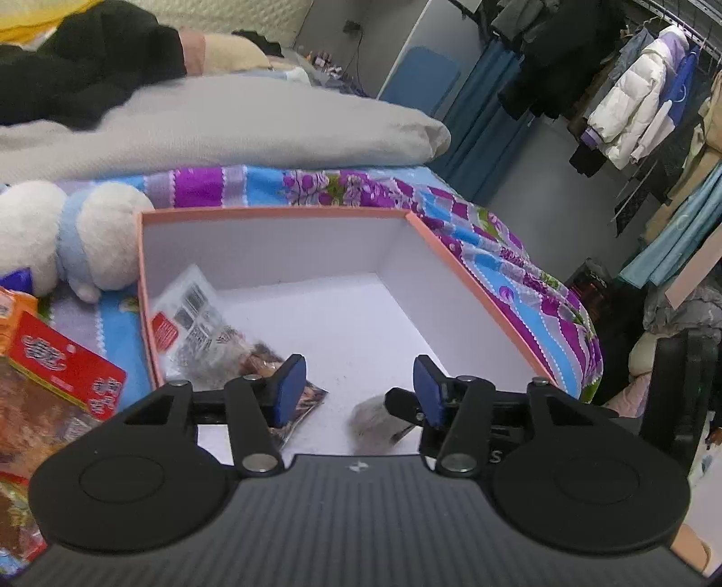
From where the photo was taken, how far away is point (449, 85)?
1.46m

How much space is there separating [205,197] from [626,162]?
4.158ft

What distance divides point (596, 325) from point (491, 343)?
5.104 feet

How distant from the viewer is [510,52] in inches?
68.59

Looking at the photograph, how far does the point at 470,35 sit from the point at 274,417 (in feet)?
7.88

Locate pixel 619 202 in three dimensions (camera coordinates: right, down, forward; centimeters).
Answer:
(109.4, -34.0, 109.7)

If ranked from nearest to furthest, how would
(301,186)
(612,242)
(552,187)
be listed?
(301,186), (612,242), (552,187)

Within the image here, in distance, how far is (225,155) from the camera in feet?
1.55

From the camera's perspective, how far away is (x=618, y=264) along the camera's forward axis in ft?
5.47

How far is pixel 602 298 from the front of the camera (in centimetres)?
141.0

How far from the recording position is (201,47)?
0.75 meters

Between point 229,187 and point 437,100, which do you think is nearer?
point 229,187

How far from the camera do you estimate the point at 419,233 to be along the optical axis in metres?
0.43

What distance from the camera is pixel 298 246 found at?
383mm

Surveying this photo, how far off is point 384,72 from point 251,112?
1427 millimetres

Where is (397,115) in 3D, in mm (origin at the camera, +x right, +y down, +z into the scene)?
(108, -497, 920)

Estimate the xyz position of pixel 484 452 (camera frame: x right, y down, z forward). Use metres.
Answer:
(0.026, 0.036, 0.062)

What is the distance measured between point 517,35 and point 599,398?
174.8cm

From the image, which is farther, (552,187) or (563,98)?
(552,187)

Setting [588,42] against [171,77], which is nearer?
[171,77]

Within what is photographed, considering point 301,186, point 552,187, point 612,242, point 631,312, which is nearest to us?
point 301,186

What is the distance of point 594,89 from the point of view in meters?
1.09

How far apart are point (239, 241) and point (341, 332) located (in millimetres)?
162
